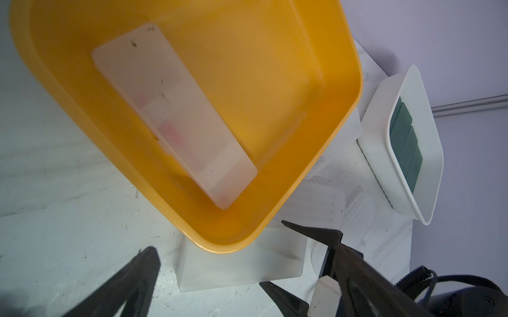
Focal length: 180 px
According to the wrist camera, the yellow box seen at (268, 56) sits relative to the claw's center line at 9.2 centimetres up.
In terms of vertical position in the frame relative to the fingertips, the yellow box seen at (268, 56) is further up.
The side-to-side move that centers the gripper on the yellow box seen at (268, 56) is 3.1 centimetres right.
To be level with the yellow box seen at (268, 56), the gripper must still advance 26.3 centimetres.
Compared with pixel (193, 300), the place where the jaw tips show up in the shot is higher.
